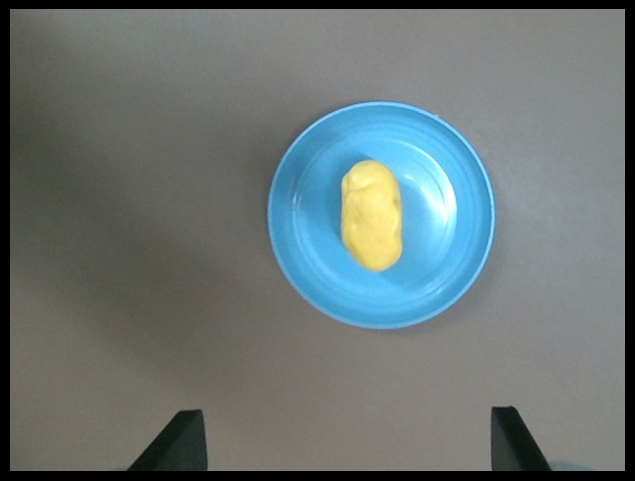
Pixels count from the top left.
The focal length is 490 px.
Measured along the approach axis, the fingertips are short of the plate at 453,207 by 27 centimetres.
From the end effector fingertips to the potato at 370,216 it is 24 centimetres.
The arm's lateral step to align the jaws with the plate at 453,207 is 8 centimetres right.
